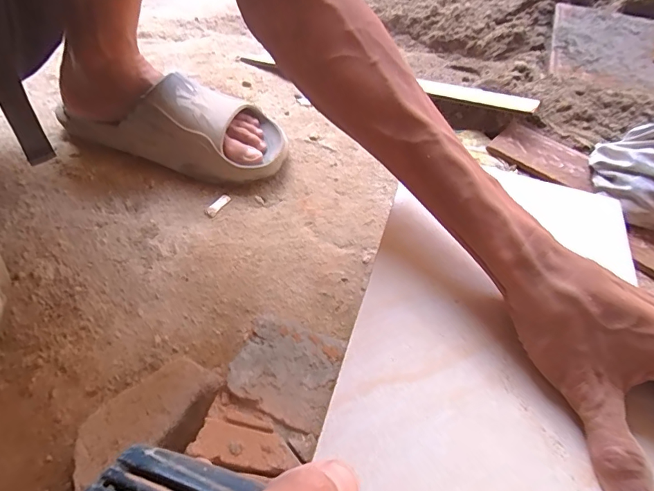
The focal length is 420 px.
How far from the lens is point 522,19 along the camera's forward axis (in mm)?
780

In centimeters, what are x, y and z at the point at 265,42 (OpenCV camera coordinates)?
(-5.0, -16.2, 34.1)

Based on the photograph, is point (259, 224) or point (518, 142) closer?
point (259, 224)

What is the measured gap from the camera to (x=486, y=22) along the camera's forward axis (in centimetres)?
80.5

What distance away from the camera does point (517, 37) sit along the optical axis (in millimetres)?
760

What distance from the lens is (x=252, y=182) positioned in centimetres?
49.7

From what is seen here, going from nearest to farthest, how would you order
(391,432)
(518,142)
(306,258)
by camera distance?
(391,432)
(306,258)
(518,142)

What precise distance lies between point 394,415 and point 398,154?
16.4 centimetres

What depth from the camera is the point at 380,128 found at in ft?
0.94

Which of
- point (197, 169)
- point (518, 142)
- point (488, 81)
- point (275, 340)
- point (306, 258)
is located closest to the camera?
point (275, 340)

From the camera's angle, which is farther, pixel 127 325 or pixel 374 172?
pixel 374 172

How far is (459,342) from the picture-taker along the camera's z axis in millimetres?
271

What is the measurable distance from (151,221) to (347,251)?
212 mm

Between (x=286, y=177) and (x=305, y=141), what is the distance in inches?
2.98

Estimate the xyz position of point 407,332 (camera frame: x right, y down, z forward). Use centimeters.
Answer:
(5.2, 5.6, 27.3)

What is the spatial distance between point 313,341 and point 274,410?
50mm

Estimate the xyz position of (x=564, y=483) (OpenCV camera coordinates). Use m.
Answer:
(0.123, 0.123, 0.220)

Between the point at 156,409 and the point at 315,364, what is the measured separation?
111 millimetres

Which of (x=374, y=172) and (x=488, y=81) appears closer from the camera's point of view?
(x=374, y=172)

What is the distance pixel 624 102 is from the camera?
2.164 ft

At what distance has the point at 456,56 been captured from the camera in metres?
0.83

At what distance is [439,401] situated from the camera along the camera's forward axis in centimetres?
24.4

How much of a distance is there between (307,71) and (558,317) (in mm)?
234
